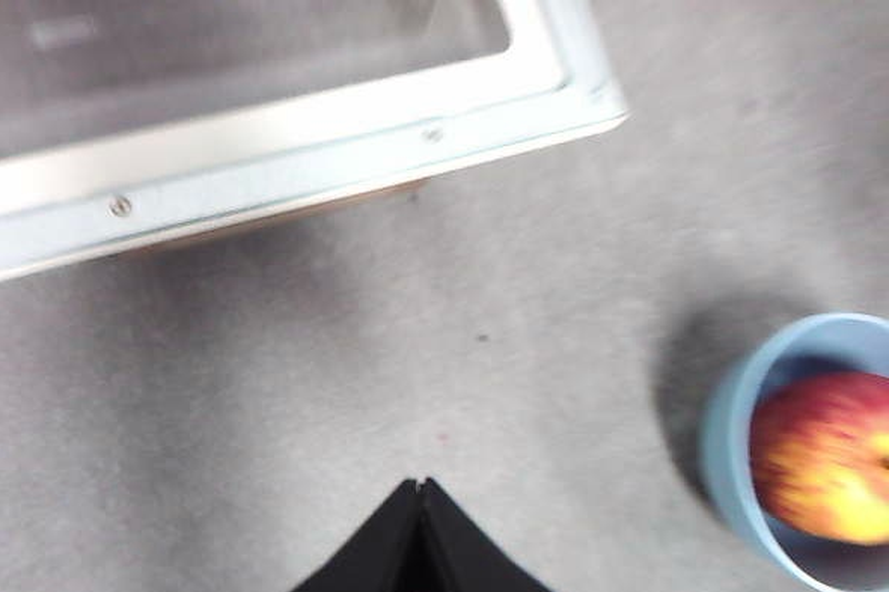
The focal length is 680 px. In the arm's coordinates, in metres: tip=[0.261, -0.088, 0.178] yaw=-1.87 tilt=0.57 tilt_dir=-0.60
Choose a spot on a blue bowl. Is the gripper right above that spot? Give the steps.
Blue bowl: at (826, 342)
Where the gripper would land: (343, 507)
Error right in the image ≈ 0.214 m
Error up in the image ≈ 0.072 m
Image right, in the arm's axes = (cos(yaw), sin(yaw)) = (cos(-1.87), sin(-1.87)) = (-0.295, -0.956)
Image up, in the arm's axes = (-sin(yaw), cos(yaw)) = (0.956, -0.295)
Move = error right × image right + error up × image up = 0.214 × (-0.295, -0.956) + 0.072 × (0.956, -0.295) = (0.006, -0.226) m
Target = tip + move = (0.261, -0.088) + (0.006, -0.226) = (0.267, -0.314) m
Length of the move = √(0.006² + (-0.226)²) = 0.226 m
Lined up (within 0.02 m)? 0.226 ≥ 0.02, so no
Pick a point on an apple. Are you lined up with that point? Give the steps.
Apple: at (820, 433)
Where the gripper would land: (343, 507)
Error right in the image ≈ 0.182 m
Error up in the image ≈ 0.029 m
Image right, in the arm's axes = (cos(yaw), sin(yaw)) = (cos(-1.87), sin(-1.87)) = (-0.295, -0.956)
Image up, in the arm's axes = (-sin(yaw), cos(yaw)) = (0.956, -0.295)
Move = error right × image right + error up × image up = 0.182 × (-0.295, -0.956) + 0.029 × (0.956, -0.295) = (-0.026, -0.183) m
Target = tip + move = (0.261, -0.088) + (-0.026, -0.183) = (0.235, -0.271) m
Length of the move = √((-0.026)² + (-0.183)²) = 0.185 m
Lined up (within 0.02 m)? 0.185 ≥ 0.02, so no
